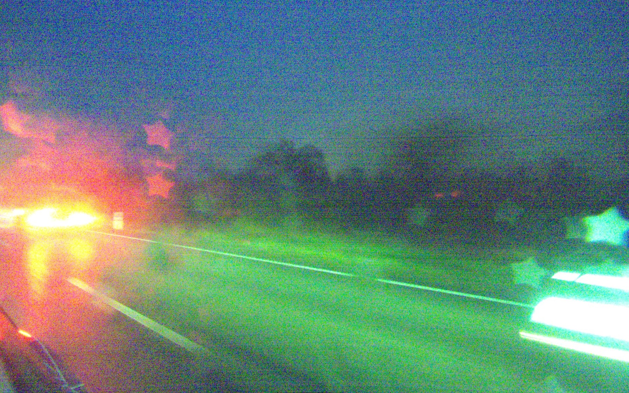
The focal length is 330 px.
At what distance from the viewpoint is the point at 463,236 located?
8824mm

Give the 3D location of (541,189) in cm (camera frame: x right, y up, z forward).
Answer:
(569, 14, 802)

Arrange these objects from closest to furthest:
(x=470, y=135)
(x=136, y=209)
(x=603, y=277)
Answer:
(x=603, y=277) → (x=470, y=135) → (x=136, y=209)

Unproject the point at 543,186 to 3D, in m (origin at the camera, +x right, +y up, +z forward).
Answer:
(5.58, 0.20, 7.78)

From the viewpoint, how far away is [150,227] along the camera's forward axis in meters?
19.5

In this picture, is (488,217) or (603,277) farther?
(488,217)

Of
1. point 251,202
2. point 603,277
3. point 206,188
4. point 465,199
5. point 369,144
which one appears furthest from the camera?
point 206,188

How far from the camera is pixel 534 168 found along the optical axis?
7.55m

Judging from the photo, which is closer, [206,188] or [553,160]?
[553,160]

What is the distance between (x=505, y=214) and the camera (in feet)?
26.1

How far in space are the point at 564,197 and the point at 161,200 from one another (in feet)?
62.9

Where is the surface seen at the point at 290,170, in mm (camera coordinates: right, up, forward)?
(-754, 948, 12777)

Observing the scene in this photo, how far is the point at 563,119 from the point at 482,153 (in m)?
1.82

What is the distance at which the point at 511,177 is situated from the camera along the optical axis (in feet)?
27.3

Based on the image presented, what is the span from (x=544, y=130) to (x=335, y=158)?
6.61 metres

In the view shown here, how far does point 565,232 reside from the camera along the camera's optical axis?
7511 mm

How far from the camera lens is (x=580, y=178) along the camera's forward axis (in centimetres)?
735

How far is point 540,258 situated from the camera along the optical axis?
24.4ft

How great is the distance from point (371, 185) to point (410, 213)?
1.73 meters

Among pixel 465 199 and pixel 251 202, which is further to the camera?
pixel 251 202

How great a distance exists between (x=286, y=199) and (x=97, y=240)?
25.5 ft

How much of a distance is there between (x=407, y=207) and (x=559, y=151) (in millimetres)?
3872

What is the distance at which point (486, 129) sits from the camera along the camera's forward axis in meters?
8.73
